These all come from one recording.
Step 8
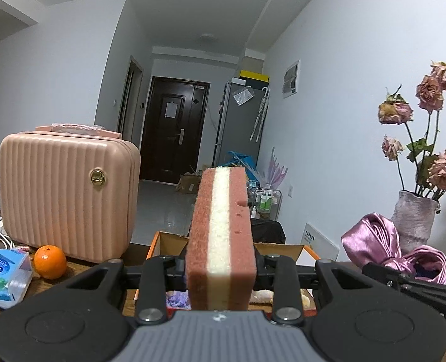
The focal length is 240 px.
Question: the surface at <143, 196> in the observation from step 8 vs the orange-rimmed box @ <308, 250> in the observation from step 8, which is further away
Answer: surface at <143, 196> in the observation from step 8

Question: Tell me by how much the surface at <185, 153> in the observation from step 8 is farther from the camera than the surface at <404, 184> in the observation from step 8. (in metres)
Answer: 4.03

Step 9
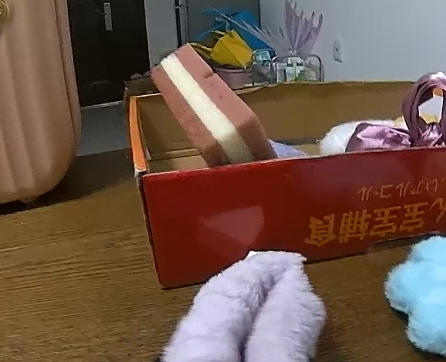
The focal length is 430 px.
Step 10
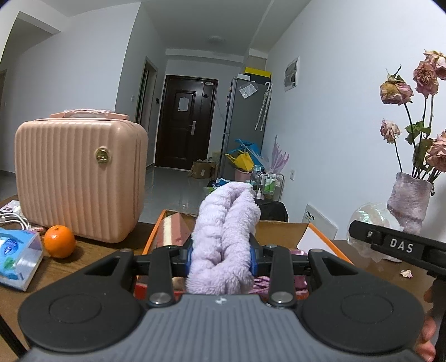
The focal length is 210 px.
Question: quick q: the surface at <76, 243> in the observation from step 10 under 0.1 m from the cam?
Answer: No.

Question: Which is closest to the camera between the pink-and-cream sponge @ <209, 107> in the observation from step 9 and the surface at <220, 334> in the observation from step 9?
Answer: surface at <220, 334> in the observation from step 9

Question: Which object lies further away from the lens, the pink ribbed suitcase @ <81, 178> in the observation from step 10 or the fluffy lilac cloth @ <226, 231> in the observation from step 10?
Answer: pink ribbed suitcase

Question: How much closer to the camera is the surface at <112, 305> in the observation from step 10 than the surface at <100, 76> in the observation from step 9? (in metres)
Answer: 4.47

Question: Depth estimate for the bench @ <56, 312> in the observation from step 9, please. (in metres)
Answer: 0.22

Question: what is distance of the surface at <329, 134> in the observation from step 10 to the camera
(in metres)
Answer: 1.25

